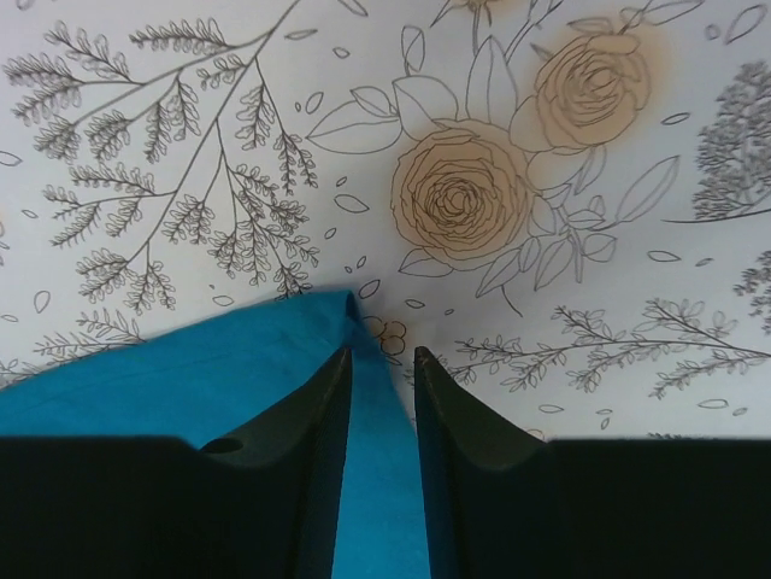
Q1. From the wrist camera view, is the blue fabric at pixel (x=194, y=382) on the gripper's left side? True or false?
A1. True

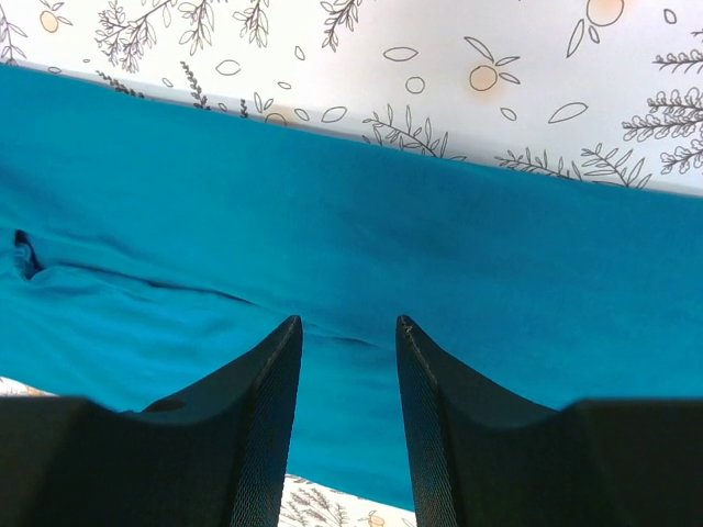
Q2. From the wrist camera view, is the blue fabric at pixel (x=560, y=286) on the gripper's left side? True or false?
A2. False

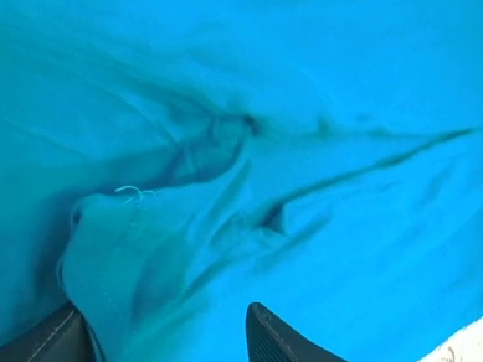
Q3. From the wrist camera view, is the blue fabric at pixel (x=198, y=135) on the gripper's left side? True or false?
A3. False

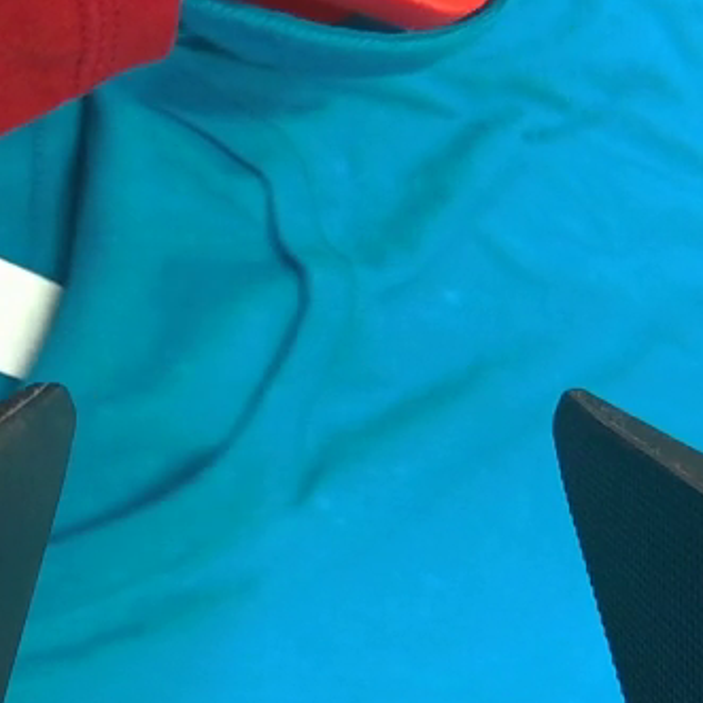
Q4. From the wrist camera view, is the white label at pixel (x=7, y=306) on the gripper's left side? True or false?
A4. True

